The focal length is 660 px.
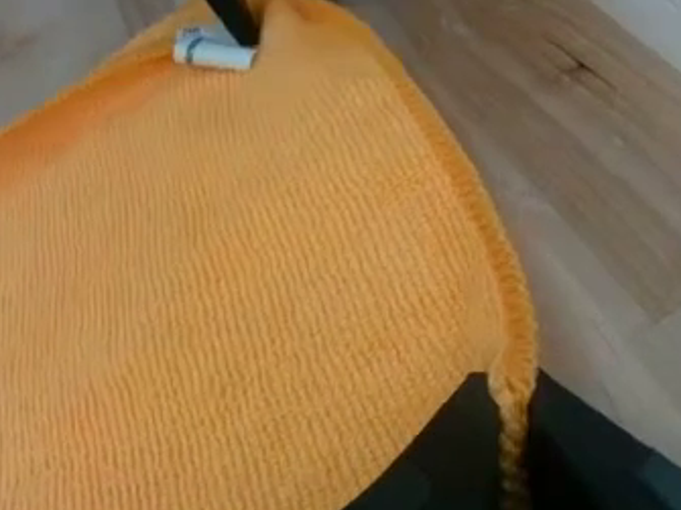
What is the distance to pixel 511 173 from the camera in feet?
0.415

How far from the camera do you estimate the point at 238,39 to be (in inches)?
7.51

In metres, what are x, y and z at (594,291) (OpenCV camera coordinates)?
(0.043, 0.006, 0.106)

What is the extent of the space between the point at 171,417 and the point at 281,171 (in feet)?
0.195

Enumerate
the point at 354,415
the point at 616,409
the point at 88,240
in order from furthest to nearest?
1. the point at 88,240
2. the point at 354,415
3. the point at 616,409

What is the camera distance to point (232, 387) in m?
0.134

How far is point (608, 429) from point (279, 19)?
0.493 ft

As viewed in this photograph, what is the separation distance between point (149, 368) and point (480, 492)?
0.098 m

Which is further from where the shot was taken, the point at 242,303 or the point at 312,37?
the point at 312,37

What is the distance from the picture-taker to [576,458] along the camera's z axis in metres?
0.069

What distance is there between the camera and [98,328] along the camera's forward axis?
15.9cm

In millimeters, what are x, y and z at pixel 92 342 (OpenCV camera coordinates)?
(-55, 20, 157)

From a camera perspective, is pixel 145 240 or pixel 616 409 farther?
pixel 145 240

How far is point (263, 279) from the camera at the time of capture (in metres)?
0.144

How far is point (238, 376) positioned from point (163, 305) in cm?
3.0

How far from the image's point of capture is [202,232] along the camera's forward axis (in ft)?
0.524

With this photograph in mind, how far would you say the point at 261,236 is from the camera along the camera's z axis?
150mm

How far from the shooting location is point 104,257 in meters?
0.171

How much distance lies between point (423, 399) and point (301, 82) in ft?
0.305

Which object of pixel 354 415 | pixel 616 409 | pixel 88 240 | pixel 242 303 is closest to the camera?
pixel 616 409

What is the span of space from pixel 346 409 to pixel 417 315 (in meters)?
0.021

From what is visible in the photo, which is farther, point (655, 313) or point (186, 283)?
point (186, 283)

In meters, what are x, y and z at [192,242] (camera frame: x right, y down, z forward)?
(-0.033, -0.003, 0.159)
